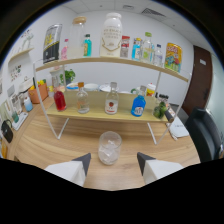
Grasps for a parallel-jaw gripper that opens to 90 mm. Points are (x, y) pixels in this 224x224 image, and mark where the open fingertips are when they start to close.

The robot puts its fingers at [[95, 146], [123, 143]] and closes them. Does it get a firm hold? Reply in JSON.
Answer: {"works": true}

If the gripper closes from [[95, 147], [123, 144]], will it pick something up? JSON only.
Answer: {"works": true}

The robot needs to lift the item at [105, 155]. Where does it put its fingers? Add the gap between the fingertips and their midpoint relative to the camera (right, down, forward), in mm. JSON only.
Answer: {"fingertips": [[95, 143], [123, 146]], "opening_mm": 83, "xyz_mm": [-6, 96, 242]}

